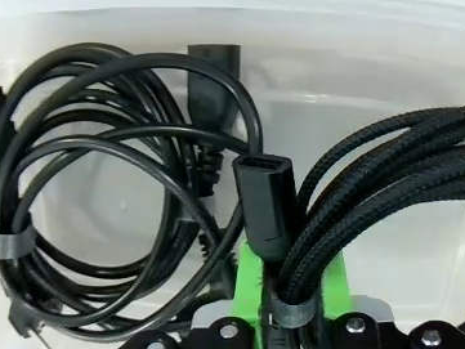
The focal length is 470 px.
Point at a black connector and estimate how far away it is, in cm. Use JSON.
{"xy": [264, 177], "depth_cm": 12.4}
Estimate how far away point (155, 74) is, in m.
0.195
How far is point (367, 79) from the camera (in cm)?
21.0
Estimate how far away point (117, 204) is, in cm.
23.3
